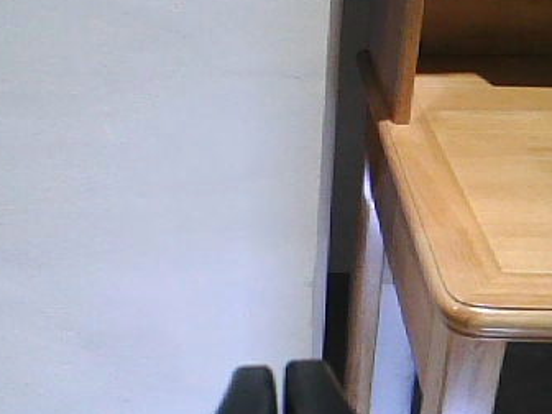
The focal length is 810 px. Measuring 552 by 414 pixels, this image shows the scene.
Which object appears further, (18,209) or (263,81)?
(18,209)

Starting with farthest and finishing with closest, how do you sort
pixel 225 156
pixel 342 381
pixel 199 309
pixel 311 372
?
pixel 342 381 > pixel 199 309 > pixel 225 156 > pixel 311 372

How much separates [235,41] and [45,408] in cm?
46.3

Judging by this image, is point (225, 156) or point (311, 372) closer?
point (311, 372)

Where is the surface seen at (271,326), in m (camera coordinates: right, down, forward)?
(-0.004, 0.125, 0.849)

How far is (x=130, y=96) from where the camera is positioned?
0.731 m

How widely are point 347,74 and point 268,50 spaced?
20.8cm

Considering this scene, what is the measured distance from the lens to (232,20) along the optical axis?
70.0cm

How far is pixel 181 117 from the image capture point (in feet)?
2.431

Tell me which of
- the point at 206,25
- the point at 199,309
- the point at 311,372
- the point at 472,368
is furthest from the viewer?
the point at 199,309

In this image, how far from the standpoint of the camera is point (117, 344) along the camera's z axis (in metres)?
0.856

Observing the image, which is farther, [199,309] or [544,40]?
[544,40]

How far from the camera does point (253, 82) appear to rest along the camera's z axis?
2.381 feet

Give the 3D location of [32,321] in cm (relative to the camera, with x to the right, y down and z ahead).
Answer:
(-25.2, 11.8, 84.1)

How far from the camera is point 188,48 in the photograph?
71.1 centimetres

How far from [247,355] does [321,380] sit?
0.768 metres

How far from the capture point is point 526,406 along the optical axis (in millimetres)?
1460

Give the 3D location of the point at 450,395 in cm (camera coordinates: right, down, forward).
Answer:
(11.7, 12.7, 54.7)

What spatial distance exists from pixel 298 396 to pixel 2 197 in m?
0.722

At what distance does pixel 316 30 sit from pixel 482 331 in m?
0.321

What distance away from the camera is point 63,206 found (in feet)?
2.564

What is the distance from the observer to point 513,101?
810 mm

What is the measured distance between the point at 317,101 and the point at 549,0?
34.8 centimetres
